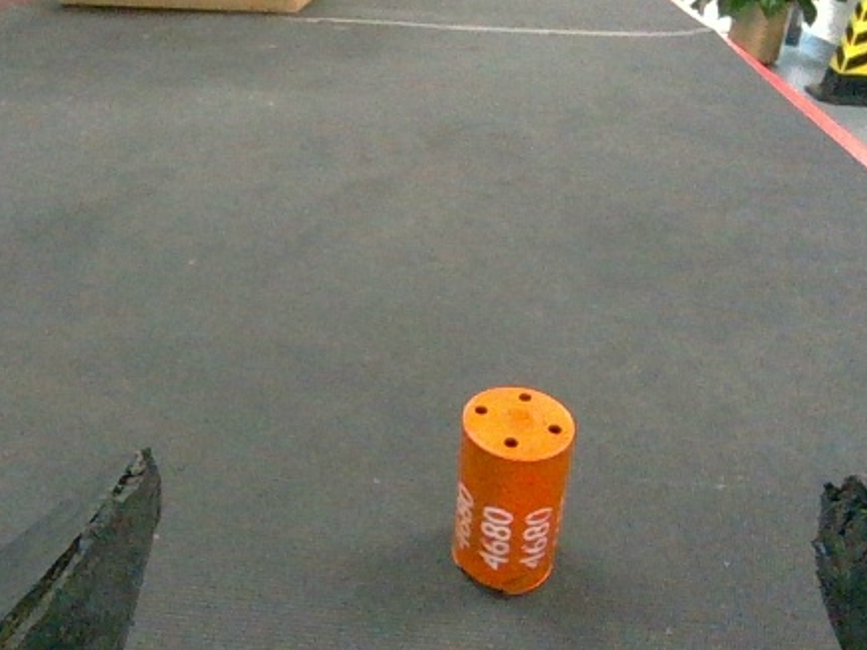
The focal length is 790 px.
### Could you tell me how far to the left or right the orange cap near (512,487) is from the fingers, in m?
0.037 m right

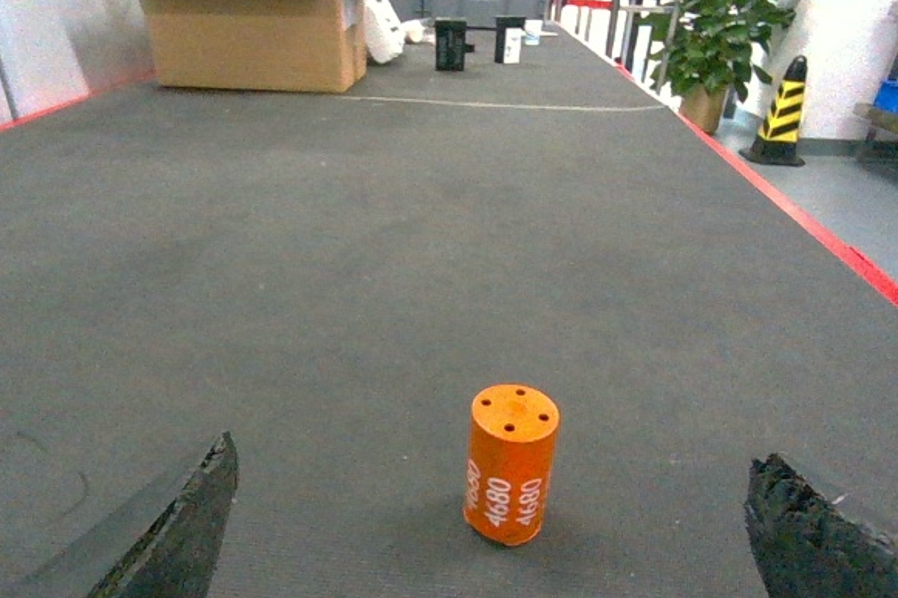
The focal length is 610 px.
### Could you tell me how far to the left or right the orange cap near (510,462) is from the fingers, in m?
0.037 m right

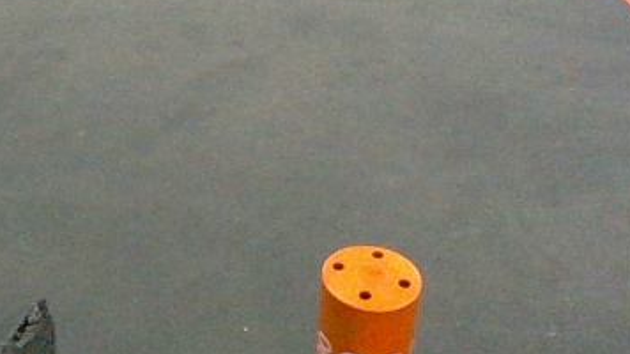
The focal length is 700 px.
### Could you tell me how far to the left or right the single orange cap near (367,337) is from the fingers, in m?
0.037 m right

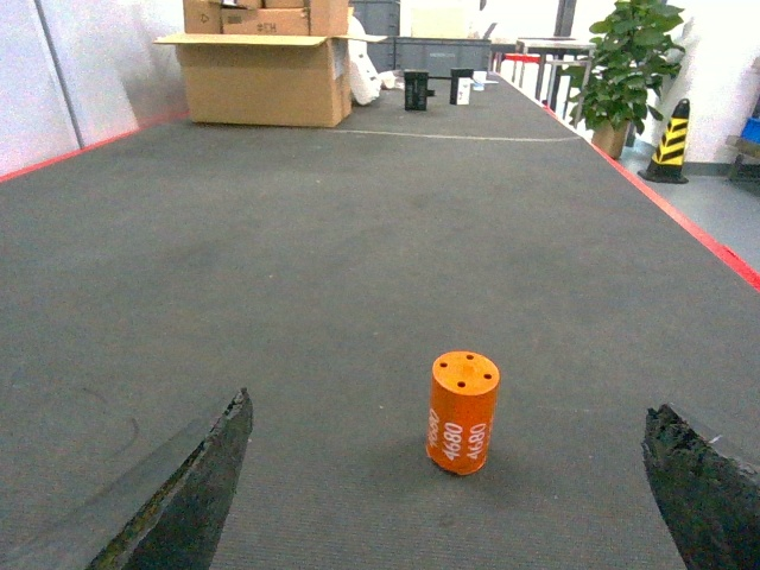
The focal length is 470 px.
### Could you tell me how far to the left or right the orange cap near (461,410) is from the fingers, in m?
0.036 m right

